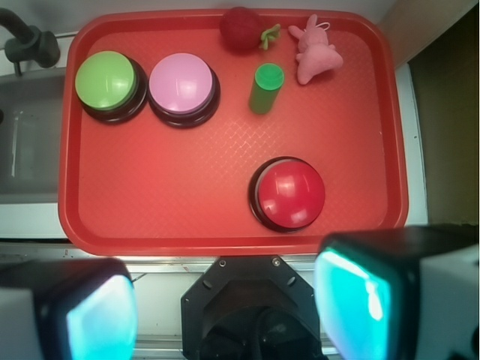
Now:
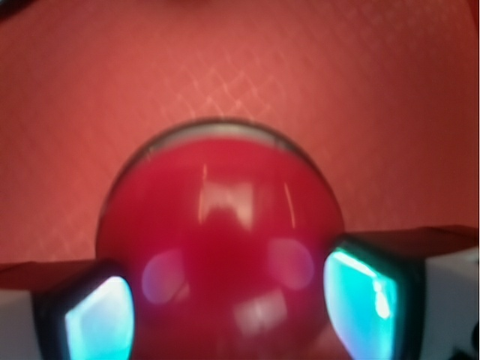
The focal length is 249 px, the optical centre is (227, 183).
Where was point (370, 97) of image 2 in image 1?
[327, 142]
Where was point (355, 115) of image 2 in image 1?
[323, 148]
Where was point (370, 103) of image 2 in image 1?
[327, 144]
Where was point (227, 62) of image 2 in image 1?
[278, 138]
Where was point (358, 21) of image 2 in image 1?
[320, 116]
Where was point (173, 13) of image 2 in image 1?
[258, 124]
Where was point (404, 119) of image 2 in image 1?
[341, 147]
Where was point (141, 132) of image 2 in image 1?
[254, 164]
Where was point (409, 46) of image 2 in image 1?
[340, 120]
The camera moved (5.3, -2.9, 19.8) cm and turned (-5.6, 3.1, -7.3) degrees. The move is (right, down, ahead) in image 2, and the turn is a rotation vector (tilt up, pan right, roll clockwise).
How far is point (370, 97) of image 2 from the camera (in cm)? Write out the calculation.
Same point in image 1: (327, 142)
Lens distortion: small
With the camera's turn undone = (327, 142) rotated by (5.6, -3.1, 7.3) degrees = (319, 130)
Parallax in x = 319 − 370 = -51 px
Pixels from centre = 319 − 227 = 92 px
Depth = (focal length × move right − pixels from centre × move ahead) ÷ parallax = (249 × 5.3 − 92 × 19.8) ÷ (-51) = (1319.7 − 1821.6) ÷ (-51) = -501.9 ÷ (-51) = 9.8 cm
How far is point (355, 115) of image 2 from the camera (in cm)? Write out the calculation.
Same point in image 1: (323, 148)
Lens distortion: small
With the camera's turn undone = (323, 148) rotated by (5.6, -3.1, 7.3) degrees = (314, 135)
Parallax in x = 314 − 355 = -41 px
Pixels from centre = 314 − 227 = 87 px
Depth = (focal length × move right − pixels from centre × move ahead) ÷ parallax = (249 × 5.3 − 87 × 19.8) ÷ (-41) = (1319.7 − 1722.6) ÷ (-41) = -402.9 ÷ (-41) = 9.8 cm
